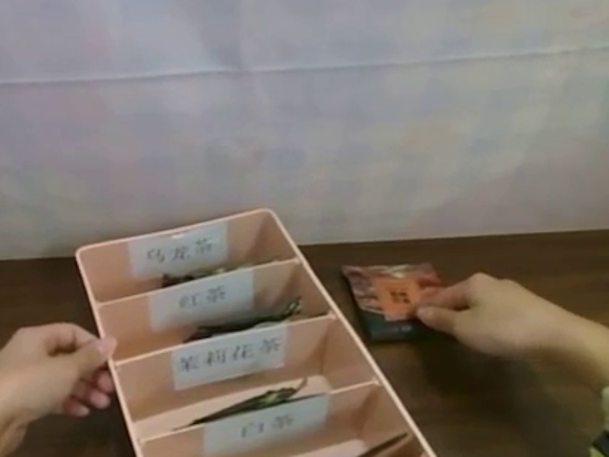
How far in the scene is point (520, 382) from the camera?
559mm

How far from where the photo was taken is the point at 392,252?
659 mm

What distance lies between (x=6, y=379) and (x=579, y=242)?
54.5 centimetres

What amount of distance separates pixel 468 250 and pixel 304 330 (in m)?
0.260

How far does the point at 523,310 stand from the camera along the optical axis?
0.472 m

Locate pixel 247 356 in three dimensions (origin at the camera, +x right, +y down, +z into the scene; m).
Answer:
(-0.038, 0.096, 0.491)

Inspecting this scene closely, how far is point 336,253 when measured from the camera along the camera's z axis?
64.3 centimetres

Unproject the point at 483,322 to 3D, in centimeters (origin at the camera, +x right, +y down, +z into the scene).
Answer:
(10.9, 6.5, 47.6)

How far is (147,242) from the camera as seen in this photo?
0.546m

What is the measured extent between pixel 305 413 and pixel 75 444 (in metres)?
0.164

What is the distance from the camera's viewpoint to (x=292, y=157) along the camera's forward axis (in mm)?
530

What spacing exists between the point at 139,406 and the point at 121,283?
12.6 cm

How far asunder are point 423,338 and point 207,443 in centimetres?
21.1

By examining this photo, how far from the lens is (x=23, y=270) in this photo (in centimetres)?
62.7

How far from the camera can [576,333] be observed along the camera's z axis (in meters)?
0.447

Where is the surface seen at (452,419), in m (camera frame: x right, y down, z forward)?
(0.100, 0.146, 0.522)

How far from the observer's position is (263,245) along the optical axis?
0.589 metres
